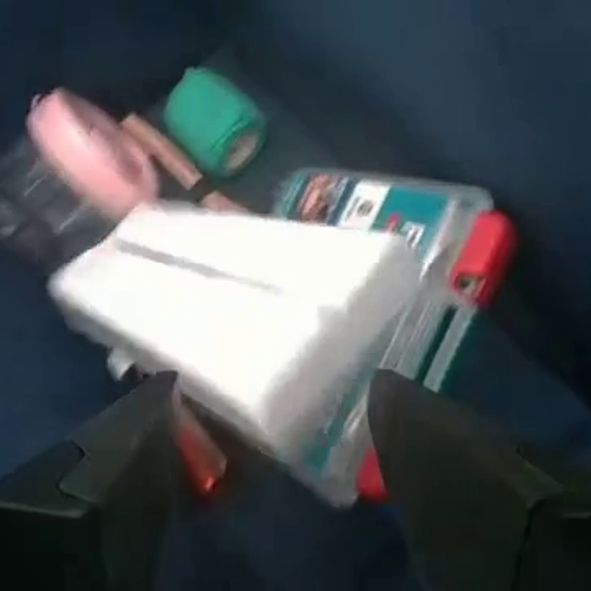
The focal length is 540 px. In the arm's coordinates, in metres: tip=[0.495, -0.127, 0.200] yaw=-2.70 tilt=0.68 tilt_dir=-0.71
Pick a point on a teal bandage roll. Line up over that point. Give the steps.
Teal bandage roll: at (212, 117)
Going straight down, the gripper lands at: (359, 419)
Error right in the picture ≈ -0.062 m
Error up in the picture ≈ 0.159 m
Picture right, in the arm's axes = (cos(yaw), sin(yaw)) = (cos(-2.70), sin(-2.70)) = (-0.904, -0.427)
Picture up, in the arm's axes = (-sin(yaw), cos(yaw)) = (0.427, -0.904)
Move = error right * picture right + error up * picture up = -0.062 * (-0.904, -0.427) + 0.159 * (0.427, -0.904) = (0.124, -0.117) m
Goal = tip + move = (0.495, -0.127) + (0.124, -0.117) = (0.619, -0.244) m
Distance to move = sqrt(0.124^2 + (-0.117)^2) = 0.170 m
Lined up to begin with (within 0.02 m)? 0.170 >= 0.02, so no
